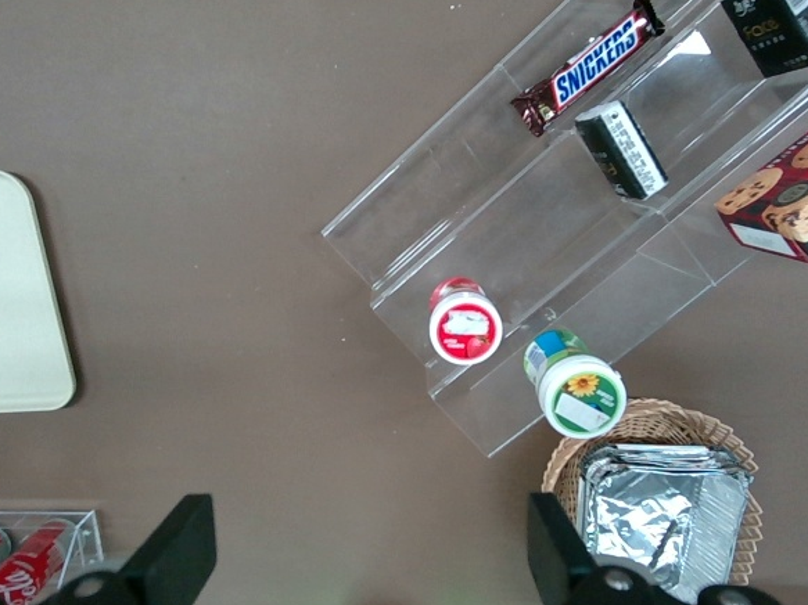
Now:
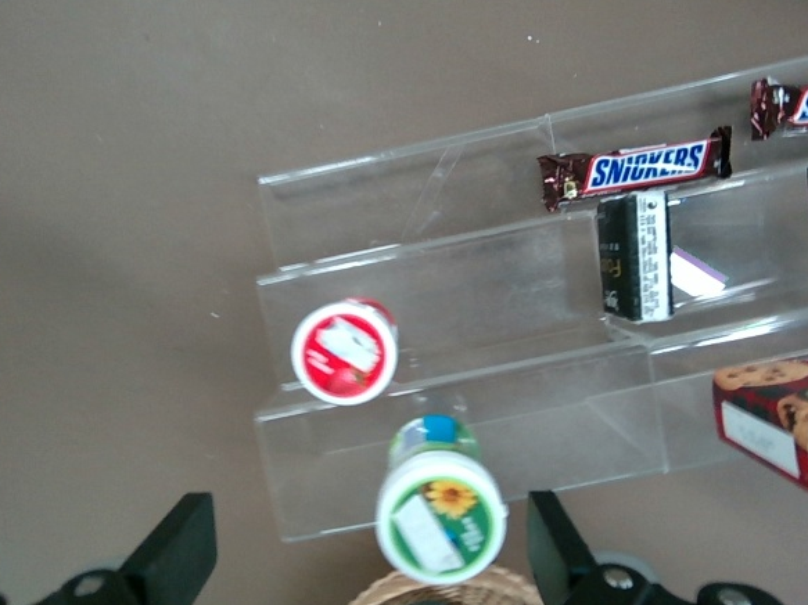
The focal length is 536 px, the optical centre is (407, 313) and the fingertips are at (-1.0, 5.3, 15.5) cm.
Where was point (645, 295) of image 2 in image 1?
[641, 178]
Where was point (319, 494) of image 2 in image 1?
[495, 419]
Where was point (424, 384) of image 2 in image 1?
[523, 318]
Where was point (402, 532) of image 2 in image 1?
[565, 417]
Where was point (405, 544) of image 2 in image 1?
[570, 422]
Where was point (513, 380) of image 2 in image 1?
[580, 284]
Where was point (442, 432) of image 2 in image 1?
[554, 345]
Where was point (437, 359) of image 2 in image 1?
[518, 290]
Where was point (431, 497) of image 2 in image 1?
[571, 390]
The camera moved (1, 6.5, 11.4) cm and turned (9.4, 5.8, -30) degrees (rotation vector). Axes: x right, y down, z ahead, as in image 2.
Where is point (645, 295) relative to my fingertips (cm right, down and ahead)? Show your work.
In image 1: (641, 178)
Lens distortion: small
With the camera's turn undone = (641, 178) rotated by (-9.4, -5.8, 30) degrees = (591, 382)
Parallax in y = 382 − 295 = 87 px
Pixels from centre = 382 − 313 = 69 px
Depth = (focal length × move down − pixels from centre × move ahead) / parallax = (536 × 6.5 − 69 × 11.4) / 87 = (3484 − 786.6) / 87 = 2697.4 / 87 = 31.0 cm
Right of the camera = (x − centre x) × depth / focal length = (645 − 407) × 31.0 / 536 = 13.8 cm
Down from the camera = (y − centre y) × depth / focal length = (295 − 313) × 31.0 / 536 = -1.0 cm
From the fingertips = (right, down, depth) − fingertips = (13.8, -1.0, 31.0) − (-1.0, 5.3, 15.5) = (14.8, -6.3, 15.5) cm
Between the fingers? no
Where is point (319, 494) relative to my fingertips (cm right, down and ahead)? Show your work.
In image 1: (495, 419)
Lens distortion: small
With the camera's turn undone = (495, 419) rotated by (-9.4, -5.8, 30) degrees = (355, 527)
Parallax in x = 355 − 319 = 36 px
Pixels from centre = 355 − 407 = -52 px
Depth = (focal length × move right − pixels from centre × move ahead) / parallax = (536 × 1 − (-52) × 11.4) / 36 = (536 − (-592.8)) / 36 = 1128.8 / 36 = 31.4 cm
Right of the camera = (x − centre x) × depth / focal length = (319 − 407) × 31.4 / 536 = -5.2 cm
Down from the camera = (y − centre y) × depth / focal length = (494 − 313) × 31.4 / 536 = 10.6 cm
From the fingertips = (right, down, depth) − fingertips = (-5.2, 10.6, 31.4) − (-1.0, 5.3, 15.5) = (-4.2, 5.3, 15.9) cm
Between the fingers? no
